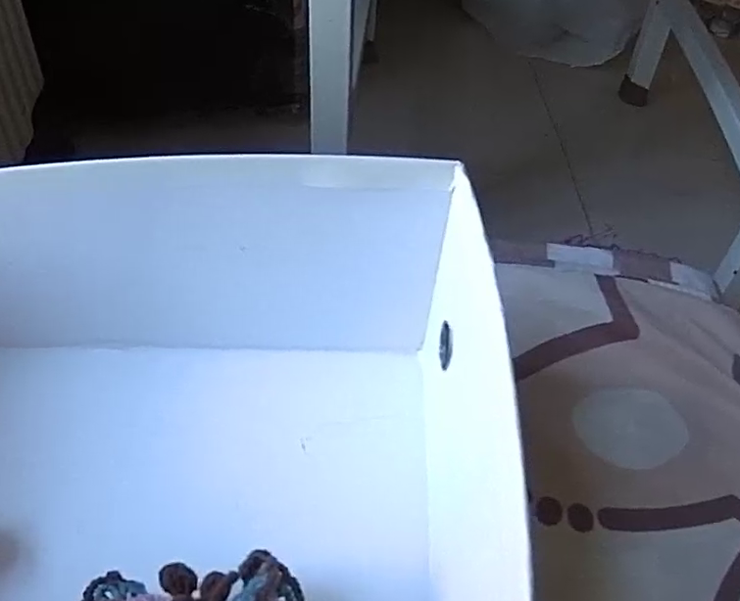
What's the z-distance of the white cardboard box at (118, 254) from the camera? [mm] 291mm.
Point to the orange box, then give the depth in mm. I can't answer that: there isn't an orange box in the photo.
